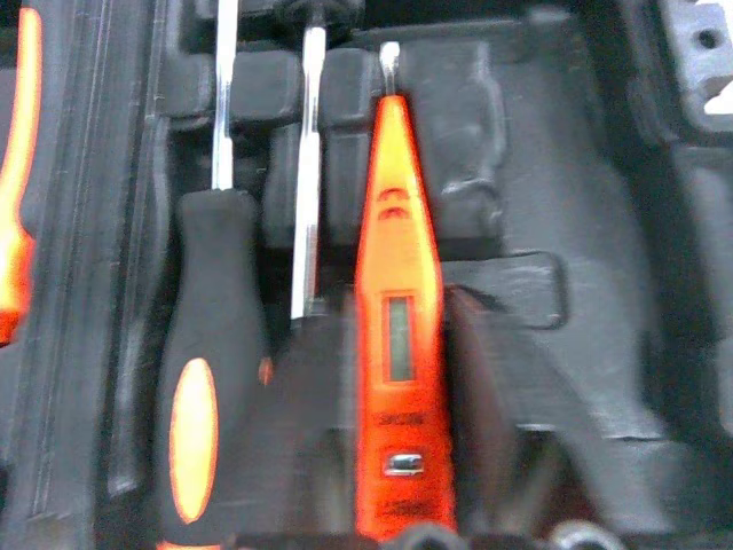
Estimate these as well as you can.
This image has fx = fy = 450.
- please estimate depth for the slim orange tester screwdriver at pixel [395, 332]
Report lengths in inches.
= 3.4
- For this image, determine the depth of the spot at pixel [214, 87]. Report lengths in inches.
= 4.1
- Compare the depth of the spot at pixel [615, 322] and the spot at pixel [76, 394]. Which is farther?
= spot at pixel [615, 322]
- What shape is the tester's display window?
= It is a narrow upright rectangle.
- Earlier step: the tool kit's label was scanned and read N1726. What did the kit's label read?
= The kit's label read N1726.
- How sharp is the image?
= Somewhat blurry and grainy.
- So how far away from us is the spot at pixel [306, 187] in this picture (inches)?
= 4.0
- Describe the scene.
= A black molded tool case holds several tools in fitted slots. An orange tester with a small display window lies in the middle, with a black-and-orange handled screwdriver and another metal shaft to its left. Blurred dark gripper parts reach in from the bottom, and part of another orange item shows at the left edge.
